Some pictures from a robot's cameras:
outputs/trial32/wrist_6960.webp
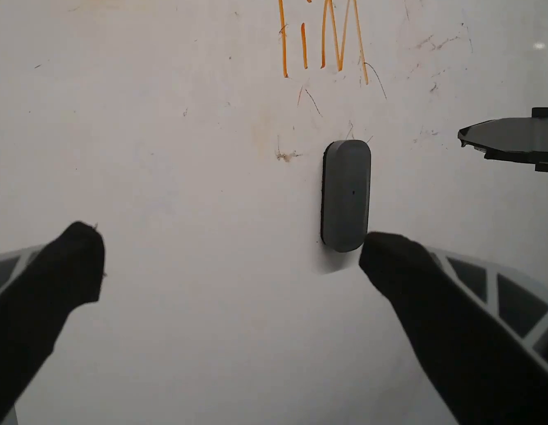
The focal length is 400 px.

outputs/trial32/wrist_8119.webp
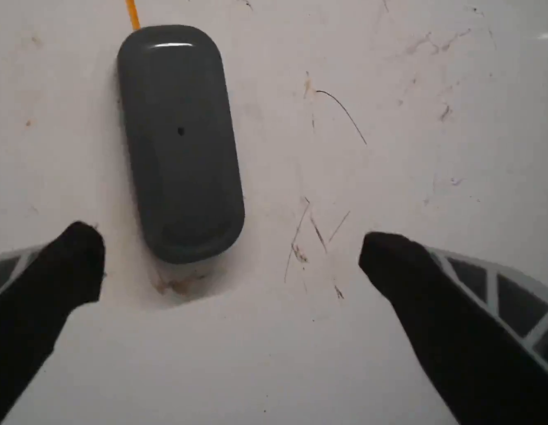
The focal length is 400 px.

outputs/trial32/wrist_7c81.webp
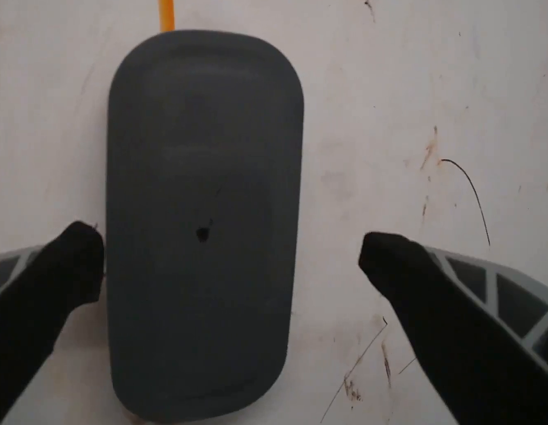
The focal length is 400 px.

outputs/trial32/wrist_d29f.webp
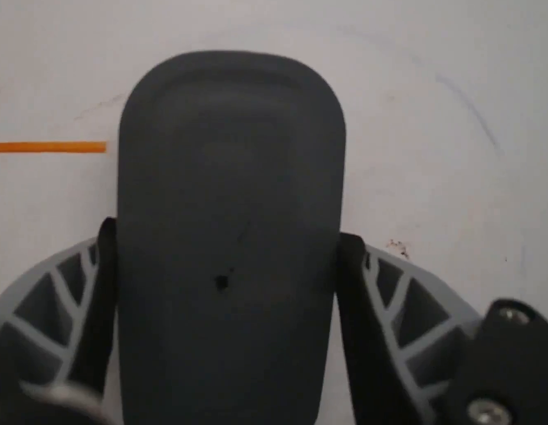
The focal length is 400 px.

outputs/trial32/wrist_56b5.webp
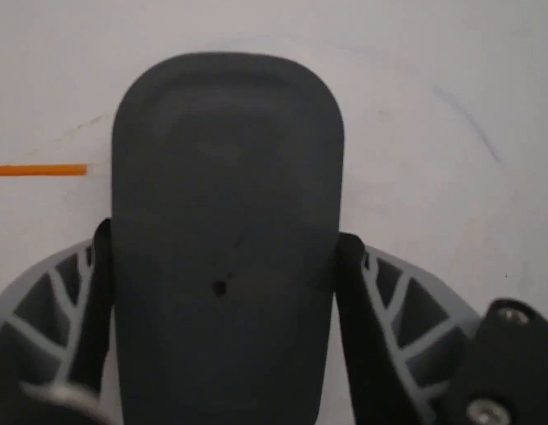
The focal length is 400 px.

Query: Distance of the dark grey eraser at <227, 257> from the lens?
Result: Approximately 4.0 in.
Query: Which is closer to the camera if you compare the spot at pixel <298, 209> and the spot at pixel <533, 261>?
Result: Going with the spot at pixel <298, 209>.
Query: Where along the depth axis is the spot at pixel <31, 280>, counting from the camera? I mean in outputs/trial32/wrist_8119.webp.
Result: It's roughly 3.1 in from the lens.
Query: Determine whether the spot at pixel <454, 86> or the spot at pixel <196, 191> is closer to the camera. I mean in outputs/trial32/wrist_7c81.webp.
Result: The spot at pixel <196, 191> is nearer the lens.
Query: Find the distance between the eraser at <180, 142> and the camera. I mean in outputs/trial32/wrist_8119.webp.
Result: Roughly 7.8 in.
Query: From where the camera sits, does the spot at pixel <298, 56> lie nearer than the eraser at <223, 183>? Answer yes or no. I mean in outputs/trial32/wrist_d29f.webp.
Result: no
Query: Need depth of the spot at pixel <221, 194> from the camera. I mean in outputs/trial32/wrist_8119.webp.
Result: Roughly 8.4 in.
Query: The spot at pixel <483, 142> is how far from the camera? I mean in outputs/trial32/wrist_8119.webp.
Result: I'd say 15.2 in.
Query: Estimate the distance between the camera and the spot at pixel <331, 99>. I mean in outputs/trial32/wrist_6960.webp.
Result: The depth is 17.3 in.
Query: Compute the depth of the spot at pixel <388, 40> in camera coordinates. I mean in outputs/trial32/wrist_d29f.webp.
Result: Its depth is about 4.9 in.
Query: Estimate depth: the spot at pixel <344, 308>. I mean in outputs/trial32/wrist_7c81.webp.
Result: It's 7.0 in away.
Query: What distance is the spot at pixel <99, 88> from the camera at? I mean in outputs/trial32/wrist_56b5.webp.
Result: 3.9 in, roughly.
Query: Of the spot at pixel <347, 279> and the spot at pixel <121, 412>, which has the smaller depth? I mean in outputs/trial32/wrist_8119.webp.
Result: Should be the spot at pixel <121, 412>.
